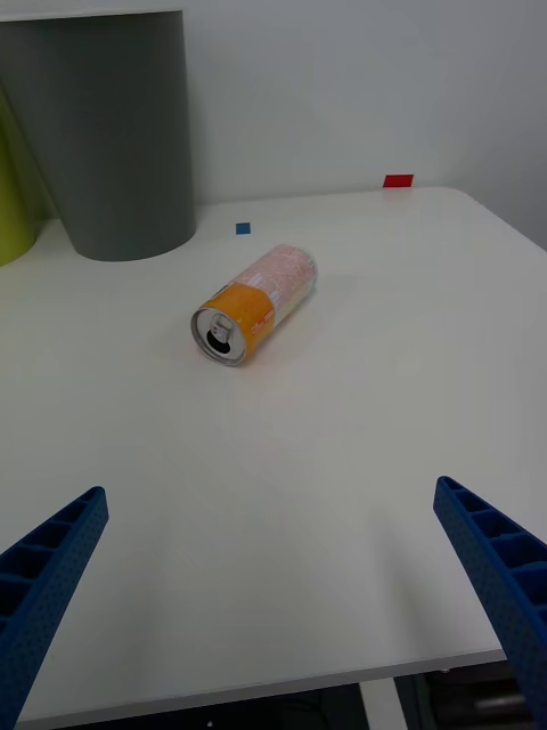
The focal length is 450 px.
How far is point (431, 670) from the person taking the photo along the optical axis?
0.195 metres

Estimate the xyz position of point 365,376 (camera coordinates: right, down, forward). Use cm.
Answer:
(7.3, 0.6, 34.2)

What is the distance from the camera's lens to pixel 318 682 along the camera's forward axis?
19.1 centimetres

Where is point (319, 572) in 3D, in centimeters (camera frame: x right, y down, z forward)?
(2.6, 10.3, 22.6)

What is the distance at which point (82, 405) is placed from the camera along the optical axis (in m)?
0.332

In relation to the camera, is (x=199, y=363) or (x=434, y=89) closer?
(x=199, y=363)

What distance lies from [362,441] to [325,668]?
5.30 inches

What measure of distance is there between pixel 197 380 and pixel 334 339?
120mm

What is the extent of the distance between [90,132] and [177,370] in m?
0.254

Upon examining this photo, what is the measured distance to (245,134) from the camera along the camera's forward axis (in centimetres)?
60.5

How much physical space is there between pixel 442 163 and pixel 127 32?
467 mm

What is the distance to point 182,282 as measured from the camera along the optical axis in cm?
47.4

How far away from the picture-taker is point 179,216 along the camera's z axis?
52.5 cm

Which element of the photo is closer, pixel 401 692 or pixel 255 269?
pixel 401 692

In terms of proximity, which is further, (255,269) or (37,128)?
(37,128)

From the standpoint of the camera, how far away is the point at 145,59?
0.403m

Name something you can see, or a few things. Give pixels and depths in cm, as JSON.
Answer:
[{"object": "can", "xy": [258, 302], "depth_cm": 35.2}]

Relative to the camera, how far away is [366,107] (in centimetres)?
59.8
